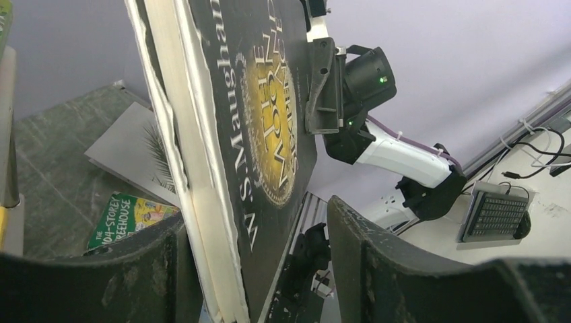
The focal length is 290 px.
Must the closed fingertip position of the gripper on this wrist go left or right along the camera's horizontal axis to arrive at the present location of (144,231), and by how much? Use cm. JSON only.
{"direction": "left", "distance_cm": 3.9}

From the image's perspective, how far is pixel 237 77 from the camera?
10.8 centimetres

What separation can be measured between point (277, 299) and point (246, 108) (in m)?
0.646

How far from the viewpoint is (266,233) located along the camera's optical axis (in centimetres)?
13.0

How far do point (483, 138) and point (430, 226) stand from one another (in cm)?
42.2

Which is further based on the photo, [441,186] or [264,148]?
[441,186]

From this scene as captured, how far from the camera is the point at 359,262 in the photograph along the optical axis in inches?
3.35

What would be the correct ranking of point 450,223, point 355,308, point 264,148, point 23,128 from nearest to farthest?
1. point 355,308
2. point 264,148
3. point 23,128
4. point 450,223

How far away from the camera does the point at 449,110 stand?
2.388ft

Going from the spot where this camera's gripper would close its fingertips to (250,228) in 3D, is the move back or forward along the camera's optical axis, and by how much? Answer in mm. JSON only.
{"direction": "back", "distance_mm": 39}

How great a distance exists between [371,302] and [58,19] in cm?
80.8

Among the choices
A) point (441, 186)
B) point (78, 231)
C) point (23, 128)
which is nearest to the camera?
point (441, 186)

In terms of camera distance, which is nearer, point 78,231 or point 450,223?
point 78,231

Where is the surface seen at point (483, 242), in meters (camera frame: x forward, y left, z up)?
(0.817, -0.566, -0.225)

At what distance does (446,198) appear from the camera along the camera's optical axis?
21.07 inches

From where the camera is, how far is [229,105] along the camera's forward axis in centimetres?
10.0

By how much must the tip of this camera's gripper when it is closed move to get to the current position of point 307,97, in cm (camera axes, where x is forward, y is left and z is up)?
(11.3, -2.7, 7.7)

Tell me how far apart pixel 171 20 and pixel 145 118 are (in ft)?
2.348

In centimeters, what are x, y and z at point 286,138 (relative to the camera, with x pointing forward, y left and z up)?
(18.0, -0.1, 1.5)

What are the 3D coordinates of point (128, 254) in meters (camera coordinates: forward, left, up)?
(0.070, 0.038, -0.022)

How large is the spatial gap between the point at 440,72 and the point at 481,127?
0.184 meters

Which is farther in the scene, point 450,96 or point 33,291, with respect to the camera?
point 450,96

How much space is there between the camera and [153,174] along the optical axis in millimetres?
672

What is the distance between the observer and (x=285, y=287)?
695mm

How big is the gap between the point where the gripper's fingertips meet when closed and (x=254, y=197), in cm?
3.1

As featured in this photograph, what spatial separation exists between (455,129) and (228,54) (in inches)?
31.45

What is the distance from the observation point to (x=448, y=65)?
2.216 ft
